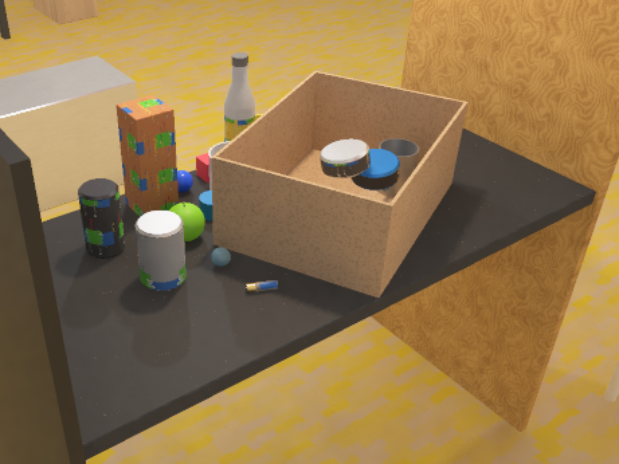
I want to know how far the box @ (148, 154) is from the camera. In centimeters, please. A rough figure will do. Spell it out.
One hundred twenty-seven centimetres.
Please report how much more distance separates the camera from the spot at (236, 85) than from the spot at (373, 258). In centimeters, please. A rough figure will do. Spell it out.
Twenty-five centimetres.
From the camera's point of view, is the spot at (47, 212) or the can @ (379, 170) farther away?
The spot at (47, 212).
